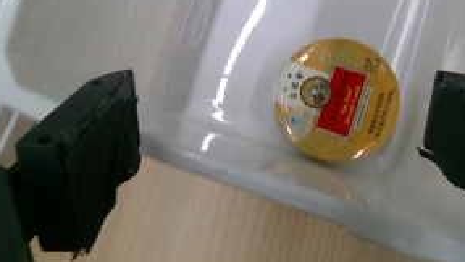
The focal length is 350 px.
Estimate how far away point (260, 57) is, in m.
0.23
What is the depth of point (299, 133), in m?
0.21
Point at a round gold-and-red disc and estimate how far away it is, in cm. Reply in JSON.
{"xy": [336, 101], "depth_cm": 20.8}
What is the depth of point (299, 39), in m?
0.23
